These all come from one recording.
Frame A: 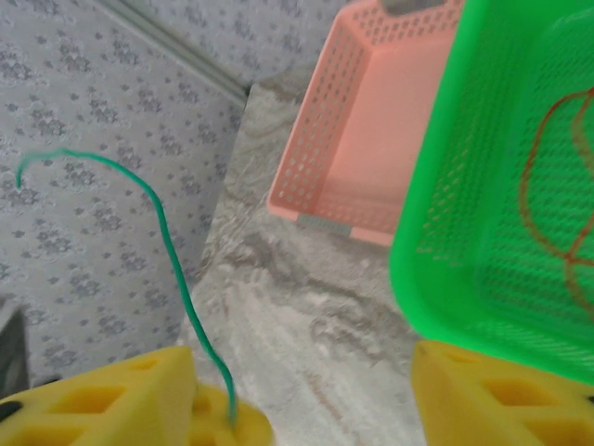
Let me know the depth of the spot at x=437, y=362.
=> 7.8 centimeters
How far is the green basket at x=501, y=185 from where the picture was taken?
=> 34.8 centimeters
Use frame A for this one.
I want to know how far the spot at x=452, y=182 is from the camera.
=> 32.2 centimeters
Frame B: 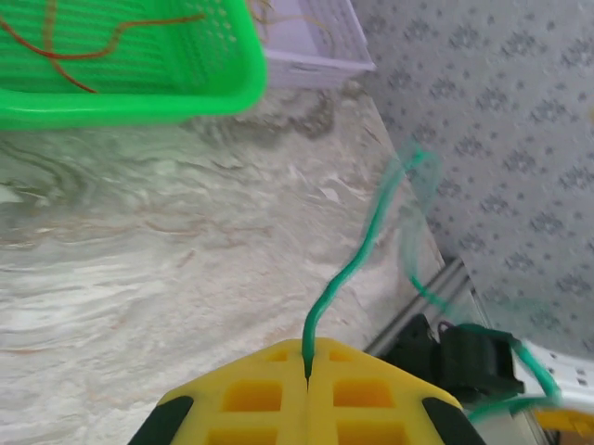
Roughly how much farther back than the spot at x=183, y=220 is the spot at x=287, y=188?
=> 10.5 centimeters
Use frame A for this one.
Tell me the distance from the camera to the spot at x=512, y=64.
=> 35.7 centimeters
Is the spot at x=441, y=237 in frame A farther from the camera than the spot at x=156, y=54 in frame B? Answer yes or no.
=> No
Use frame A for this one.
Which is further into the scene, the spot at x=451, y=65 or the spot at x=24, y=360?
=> The spot at x=451, y=65
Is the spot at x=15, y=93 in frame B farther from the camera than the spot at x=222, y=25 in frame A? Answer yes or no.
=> No
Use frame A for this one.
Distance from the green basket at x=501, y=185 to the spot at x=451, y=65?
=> 12.4 centimeters
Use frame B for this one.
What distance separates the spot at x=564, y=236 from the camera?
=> 60.2 centimeters
